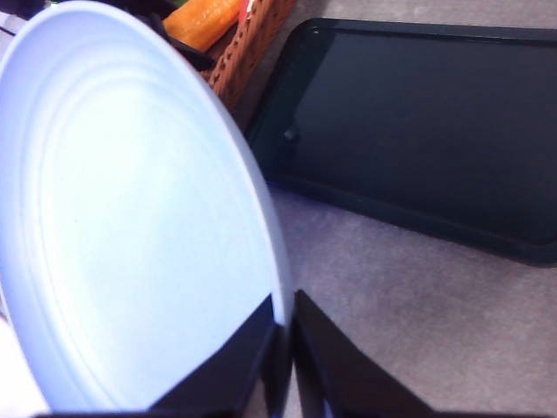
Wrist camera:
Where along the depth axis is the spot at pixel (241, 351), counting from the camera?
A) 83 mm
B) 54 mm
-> A)
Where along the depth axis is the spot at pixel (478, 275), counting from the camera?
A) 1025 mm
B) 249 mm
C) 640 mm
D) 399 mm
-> B)
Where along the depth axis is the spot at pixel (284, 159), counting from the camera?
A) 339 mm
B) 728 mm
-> A)
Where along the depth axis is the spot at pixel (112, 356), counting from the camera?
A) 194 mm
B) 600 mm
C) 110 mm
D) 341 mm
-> A)
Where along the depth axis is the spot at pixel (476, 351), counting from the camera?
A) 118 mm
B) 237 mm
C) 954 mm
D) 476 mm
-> B)
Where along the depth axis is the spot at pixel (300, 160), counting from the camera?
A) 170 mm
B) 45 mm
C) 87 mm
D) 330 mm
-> D)
